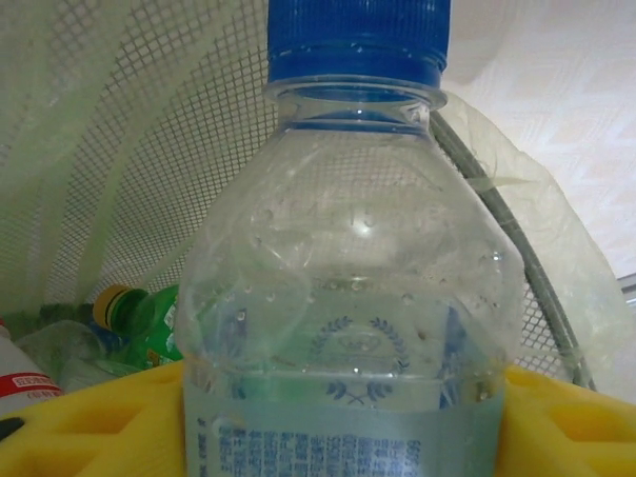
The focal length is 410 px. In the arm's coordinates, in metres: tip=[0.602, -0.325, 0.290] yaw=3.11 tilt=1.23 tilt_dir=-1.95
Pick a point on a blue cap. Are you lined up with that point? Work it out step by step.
Blue cap: pixel (390, 39)
Where the gripper would land if lowered vertically: (339, 379)
Offset right in the image ~ -0.031 m (as if seen from straight overhead; perspective puts the point's pixel right of the landing spot)
Offset up in the image ~ 0.048 m
Image right, in the arm's axes = (cos(yaw), sin(yaw)) = (cos(3.11), sin(3.11)) = (-1.000, 0.032)
Image up, in the arm's axes = (-sin(yaw), cos(yaw)) = (-0.032, -1.000)
Move = offset right * image right + offset up * image up = -0.031 * (-1.000, 0.032) + 0.048 * (-0.032, -1.000) = (0.029, -0.049) m
New position = tip + move = (0.602, -0.325) + (0.029, -0.049) = (0.631, -0.374) m
Length of the move = sqrt(0.029**2 + (-0.049)**2) = 0.057 m
Lined up (within 0.02 m)? 0.057 >= 0.02, so no
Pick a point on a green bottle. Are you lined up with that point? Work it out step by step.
Green bottle: pixel (139, 315)
Where the gripper would land if lowered vertically: (339, 379)
Offset right in the image ~ 0.003 m
Offset up in the image ~ 0.073 m
Image right, in the arm's axes = (cos(yaw), sin(yaw)) = (cos(3.11), sin(3.11)) = (-1.000, 0.032)
Image up, in the arm's axes = (-sin(yaw), cos(yaw)) = (-0.032, -1.000)
Move = offset right * image right + offset up * image up = 0.003 * (-1.000, 0.032) + 0.073 * (-0.032, -1.000) = (-0.005, -0.073) m
New position = tip + move = (0.602, -0.325) + (-0.005, -0.073) = (0.597, -0.398) m
Length of the move = sqrt((-0.005)**2 + (-0.073)**2) = 0.073 m
Lined up (within 0.02 m)? 0.073 >= 0.02, so no
